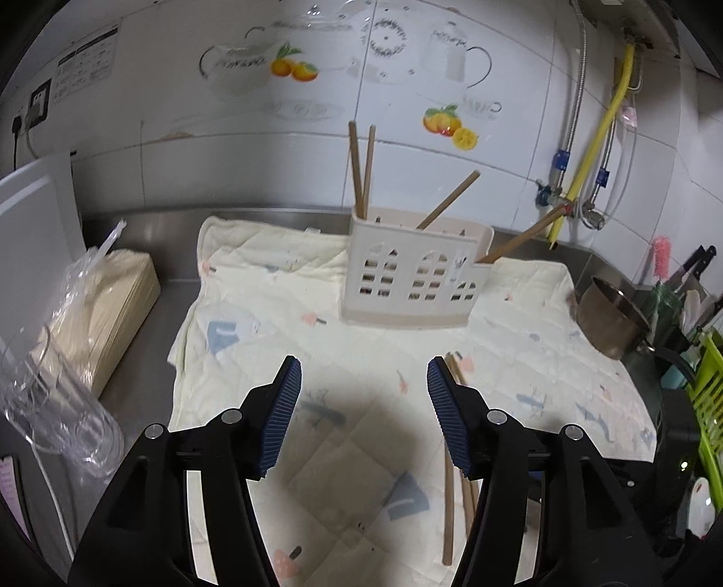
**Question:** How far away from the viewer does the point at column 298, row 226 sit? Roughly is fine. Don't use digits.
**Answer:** three hundred eighty millimetres

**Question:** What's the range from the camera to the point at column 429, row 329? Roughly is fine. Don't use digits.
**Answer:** three hundred eighty millimetres

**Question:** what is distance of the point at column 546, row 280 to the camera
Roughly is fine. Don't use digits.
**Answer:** five hundred fifteen millimetres

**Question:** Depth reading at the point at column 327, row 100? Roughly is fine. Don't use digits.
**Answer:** three hundred ten millimetres

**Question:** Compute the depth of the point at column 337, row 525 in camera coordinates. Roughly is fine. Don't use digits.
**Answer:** one hundred sixty-one millimetres

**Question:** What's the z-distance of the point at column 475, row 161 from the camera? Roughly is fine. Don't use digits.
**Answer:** three hundred ninety-seven millimetres

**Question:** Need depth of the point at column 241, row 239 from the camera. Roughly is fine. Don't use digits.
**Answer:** three hundred fifty-four millimetres

